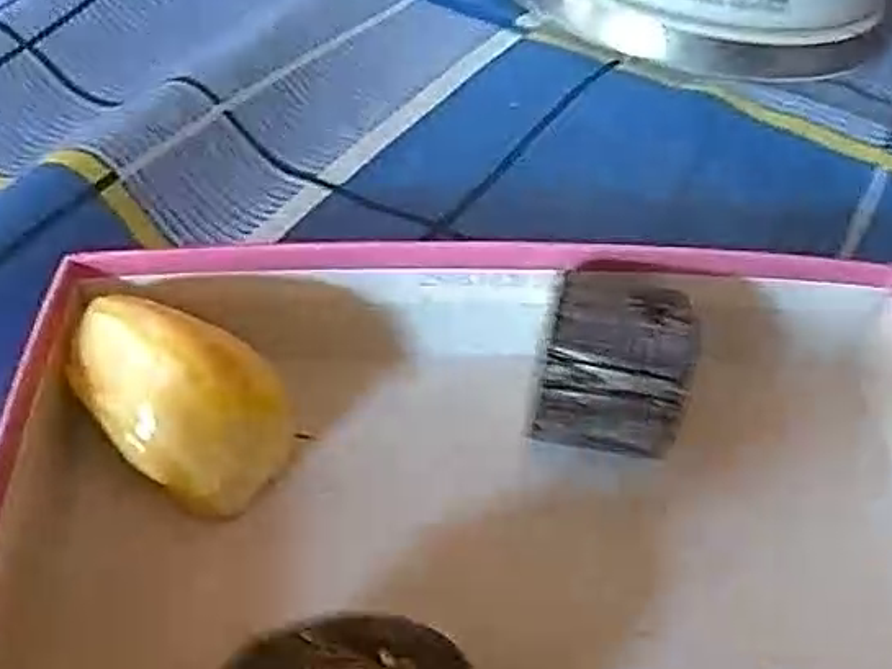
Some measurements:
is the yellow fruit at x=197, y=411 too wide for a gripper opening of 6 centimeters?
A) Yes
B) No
B) No
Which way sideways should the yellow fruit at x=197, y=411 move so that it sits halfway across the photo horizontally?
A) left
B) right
B) right
